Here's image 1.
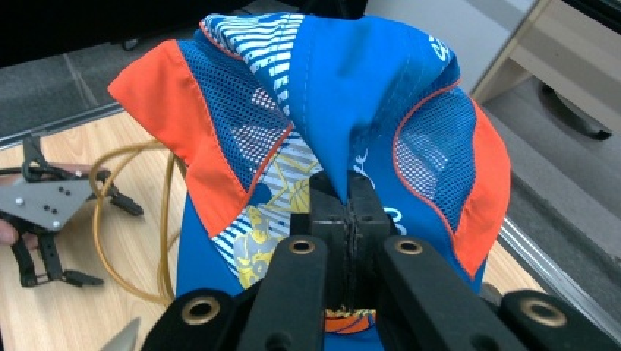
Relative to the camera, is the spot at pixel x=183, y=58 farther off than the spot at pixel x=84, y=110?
no

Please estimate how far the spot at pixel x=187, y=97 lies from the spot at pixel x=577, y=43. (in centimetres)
Taking depth into account, the spot at pixel x=187, y=97 and the spot at pixel x=577, y=43 are 137.2 cm apart.

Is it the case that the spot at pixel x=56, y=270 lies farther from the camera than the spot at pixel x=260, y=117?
yes

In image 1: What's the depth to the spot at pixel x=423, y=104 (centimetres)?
The distance between the lens and the spot at pixel x=423, y=104 is 14.5 cm.

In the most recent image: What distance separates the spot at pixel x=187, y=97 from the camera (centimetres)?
Looking through the camera, the spot at pixel x=187, y=97 is about 15.4 cm away.

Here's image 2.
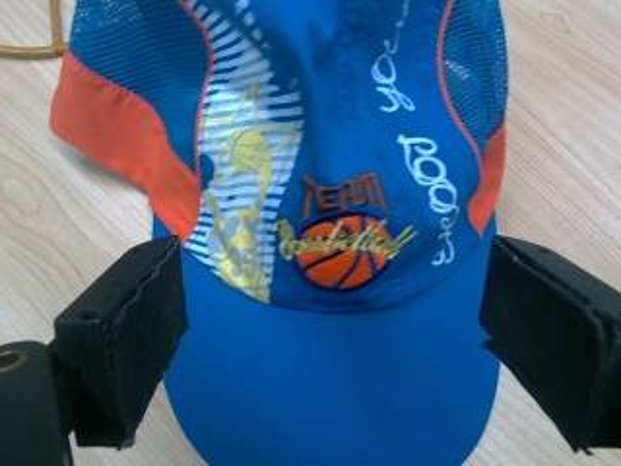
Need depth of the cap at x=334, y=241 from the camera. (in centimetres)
The cap at x=334, y=241 appears at a camera distance of 12.7 cm.

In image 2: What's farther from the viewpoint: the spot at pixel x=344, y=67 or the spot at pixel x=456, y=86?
Of the two, the spot at pixel x=344, y=67 and the spot at pixel x=456, y=86, the farther is the spot at pixel x=456, y=86.

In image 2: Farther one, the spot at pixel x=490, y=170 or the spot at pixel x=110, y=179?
When the spot at pixel x=490, y=170 and the spot at pixel x=110, y=179 are compared by camera distance, the farther is the spot at pixel x=110, y=179.

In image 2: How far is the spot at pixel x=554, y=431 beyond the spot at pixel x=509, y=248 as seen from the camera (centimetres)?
Seen from the camera, the spot at pixel x=554, y=431 lies further off than the spot at pixel x=509, y=248 by about 9.1 cm.

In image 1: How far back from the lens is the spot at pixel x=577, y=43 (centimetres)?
Looking through the camera, the spot at pixel x=577, y=43 is about 105.5 cm away.

